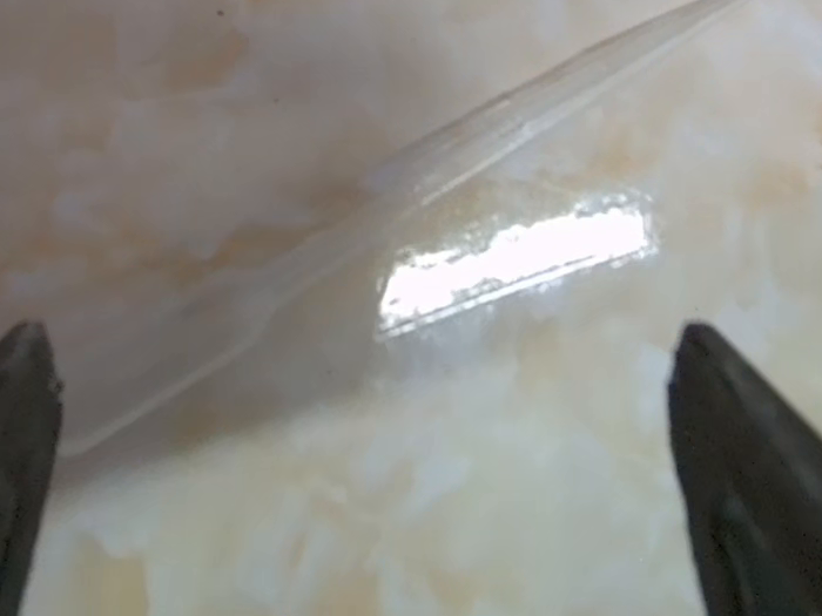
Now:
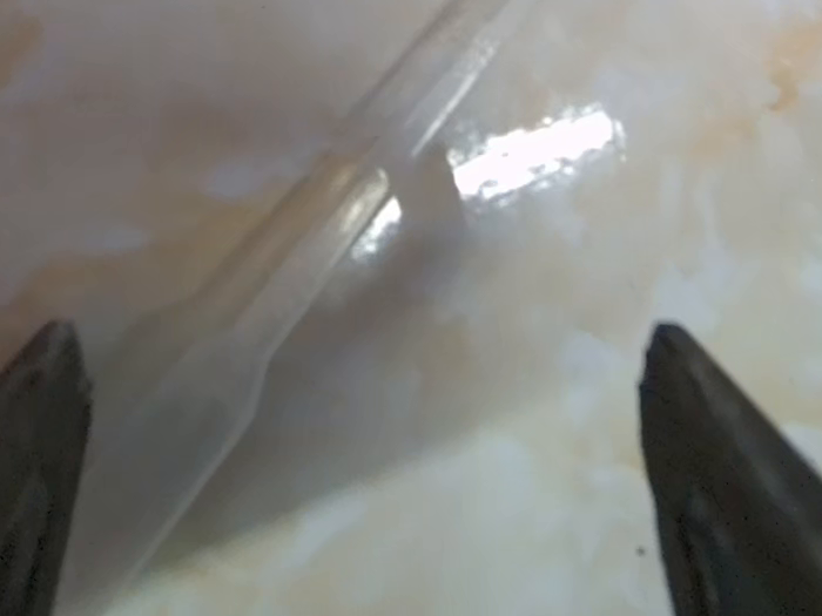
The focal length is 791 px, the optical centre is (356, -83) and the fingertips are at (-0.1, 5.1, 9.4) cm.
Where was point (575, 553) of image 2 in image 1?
[637, 546]
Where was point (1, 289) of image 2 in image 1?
[205, 246]
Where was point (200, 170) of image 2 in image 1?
[358, 167]
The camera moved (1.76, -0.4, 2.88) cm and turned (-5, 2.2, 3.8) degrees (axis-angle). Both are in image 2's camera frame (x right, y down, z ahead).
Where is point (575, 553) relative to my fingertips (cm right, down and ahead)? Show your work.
Match in image 1: (637, 546)
Lens distortion: small
Without the rotation = (637, 546) rotated by (5, -2.2, -3.8) degrees = (623, 416)
Shift in y = 416 - 553 = -137 px
Pixels from centre = 416 - (-83) = 499 px
Depth = (focal length * move down - pixels from centre * move ahead) / shift = (791 * (-0.4) - 499 * 2.88) / (-137) = (-316.4 - 1437.12) / (-137) = -1753.52 / (-137) = 12.8 cm
Right of the camera ~ 3.6 cm
Down from the camera ~ 9.6 cm
Offset = (right, down, depth) - fingertips = (3.6, 9.6, 12.8) - (-0.1, 5.1, 9.4) = (3.7, 4.5, 3.4) cm
Between the fingers? no
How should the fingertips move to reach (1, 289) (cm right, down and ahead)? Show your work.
Match in image 1: (205, 246)
Lens distortion: small
Without the rotation = (205, 246) rotated by (5, -2.2, -3.8) degrees = (198, 180)
Shift in x = 198 - 1 = 197 px
Pixels from centre = 198 - 356 = -158 px
Depth = (focal length * move right - pixels from centre * move ahead) / shift = (791 * 1.76 - (-158) * 2.88) / 197 = (1392.16 - (-455.04)) / 197 = 1847.2 / 197 = 9.4 cm
Right of the camera ~ -4.2 cm
Down from the camera ~ 4.1 cm
Offset = (right, down, depth) - fingertips = (-4.2, 4.1, 9.4) - (-0.1, 5.1, 9.4) = (-4.1, -1.0, 0.0) cm
Between the fingers? maybe
